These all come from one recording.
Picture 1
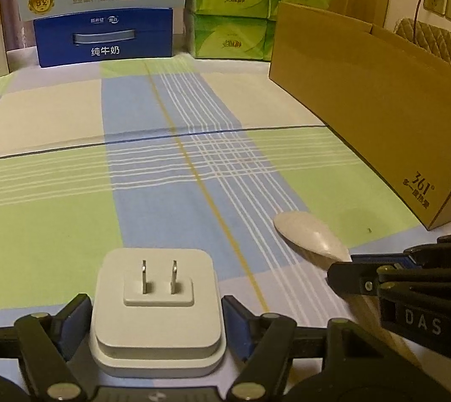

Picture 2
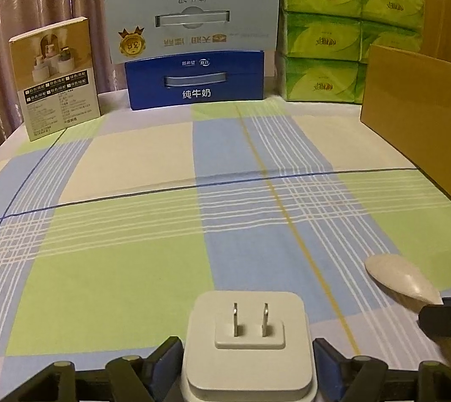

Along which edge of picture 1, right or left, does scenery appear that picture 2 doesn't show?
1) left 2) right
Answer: 2) right
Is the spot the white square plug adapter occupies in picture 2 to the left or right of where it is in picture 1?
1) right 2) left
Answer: 1) right
